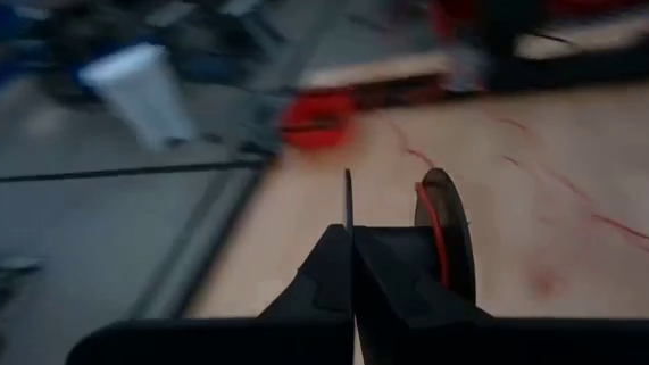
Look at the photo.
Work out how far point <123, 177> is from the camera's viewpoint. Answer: 2.41 m
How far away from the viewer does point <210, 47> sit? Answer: 2.23 m
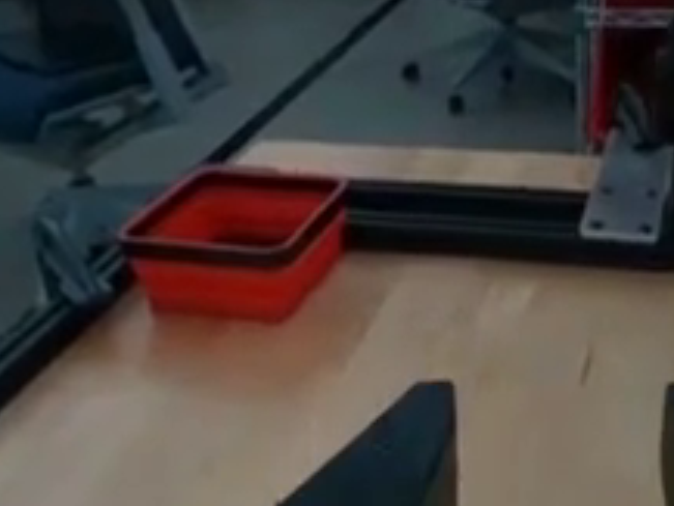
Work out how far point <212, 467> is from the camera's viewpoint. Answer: 0.50 m
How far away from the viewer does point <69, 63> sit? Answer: 2.10 m
